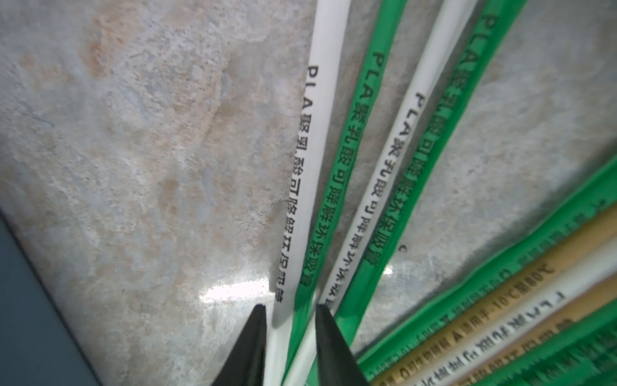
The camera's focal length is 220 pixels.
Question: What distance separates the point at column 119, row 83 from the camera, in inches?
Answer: Around 3.7 in.

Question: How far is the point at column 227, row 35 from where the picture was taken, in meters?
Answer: Close to 0.084 m.

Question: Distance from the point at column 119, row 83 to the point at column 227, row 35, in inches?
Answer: I'd say 2.0 in.

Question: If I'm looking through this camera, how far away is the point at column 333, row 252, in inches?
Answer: Around 3.9 in.

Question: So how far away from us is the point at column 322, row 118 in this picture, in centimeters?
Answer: Its depth is about 7.9 cm.

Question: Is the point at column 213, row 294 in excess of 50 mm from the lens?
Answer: Yes.

